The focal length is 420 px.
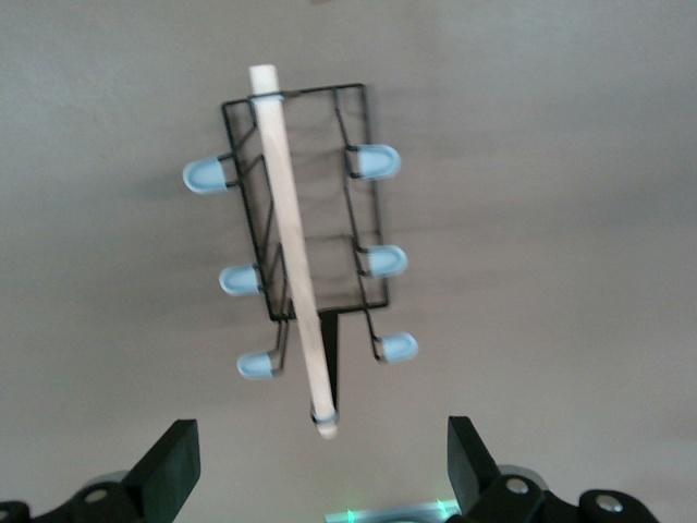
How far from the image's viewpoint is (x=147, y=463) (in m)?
0.12

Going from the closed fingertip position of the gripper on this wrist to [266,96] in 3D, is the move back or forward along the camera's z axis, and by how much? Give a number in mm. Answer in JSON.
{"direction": "forward", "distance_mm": 56}

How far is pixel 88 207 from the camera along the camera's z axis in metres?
0.42

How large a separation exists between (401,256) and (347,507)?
18.45 inches

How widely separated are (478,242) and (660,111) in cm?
20.8

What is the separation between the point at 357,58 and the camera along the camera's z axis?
0.38 meters

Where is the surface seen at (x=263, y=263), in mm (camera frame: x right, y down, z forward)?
(-94, -3, 449)

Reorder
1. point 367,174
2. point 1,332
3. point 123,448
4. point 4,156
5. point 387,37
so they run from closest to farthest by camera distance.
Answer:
point 367,174
point 387,37
point 4,156
point 1,332
point 123,448

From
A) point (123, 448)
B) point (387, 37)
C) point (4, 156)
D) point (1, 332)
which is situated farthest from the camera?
point (123, 448)

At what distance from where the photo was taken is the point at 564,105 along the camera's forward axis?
0.40 m

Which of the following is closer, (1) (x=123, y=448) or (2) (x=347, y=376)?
(2) (x=347, y=376)

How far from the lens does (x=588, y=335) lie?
49.7 centimetres

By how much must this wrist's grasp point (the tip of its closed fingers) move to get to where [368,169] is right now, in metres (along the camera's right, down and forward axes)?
(0.021, -0.124, 0.106)

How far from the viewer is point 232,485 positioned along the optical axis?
57.6 centimetres

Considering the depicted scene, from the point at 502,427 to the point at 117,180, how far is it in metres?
0.54

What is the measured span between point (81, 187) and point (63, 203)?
0.03 metres

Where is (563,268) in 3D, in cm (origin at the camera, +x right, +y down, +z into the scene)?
(23.3, 0.3, 46.2)

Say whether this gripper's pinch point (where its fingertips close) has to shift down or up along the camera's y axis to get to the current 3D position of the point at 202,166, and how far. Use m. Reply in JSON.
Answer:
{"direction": "up", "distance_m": 0.123}

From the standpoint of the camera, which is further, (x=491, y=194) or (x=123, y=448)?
(x=123, y=448)

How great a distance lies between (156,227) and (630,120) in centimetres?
48.0

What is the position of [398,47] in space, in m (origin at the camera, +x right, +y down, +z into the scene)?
(0.041, -0.195, 0.373)

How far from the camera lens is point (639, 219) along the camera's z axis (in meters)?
0.44

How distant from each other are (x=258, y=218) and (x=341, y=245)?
8.9cm

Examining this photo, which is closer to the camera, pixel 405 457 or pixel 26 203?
pixel 26 203

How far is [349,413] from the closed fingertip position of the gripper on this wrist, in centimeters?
38.8

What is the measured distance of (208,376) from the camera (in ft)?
1.65

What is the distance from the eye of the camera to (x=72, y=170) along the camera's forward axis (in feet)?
1.33
